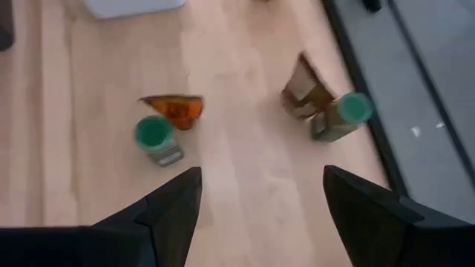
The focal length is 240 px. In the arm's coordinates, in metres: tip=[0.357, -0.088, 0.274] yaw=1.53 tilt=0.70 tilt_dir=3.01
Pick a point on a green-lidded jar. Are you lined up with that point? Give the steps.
Green-lidded jar: pixel (349, 112)
Where the gripper would land, going straight down: (231, 205)
Offset right in the picture: about 0.151 m
Offset up in the picture: about 0.113 m
Picture right, in the arm's axes = (cos(yaw), sin(yaw)) = (cos(1.53), sin(1.53)) = (0.041, 0.999)
Picture up, in the arm's axes = (-sin(yaw), cos(yaw)) = (-0.999, 0.041)
Move = offset right * picture right + offset up * picture up = 0.151 * (0.041, 0.999) + 0.113 * (-0.999, 0.041) = (-0.107, 0.155) m
Goal = tip + move = (0.357, -0.088) + (-0.107, 0.155) = (0.250, 0.067) m
Length of the move = sqrt((-0.107)^2 + 0.155^2) = 0.188 m
Lined up (within 0.02 m)? 0.188 >= 0.02, so no
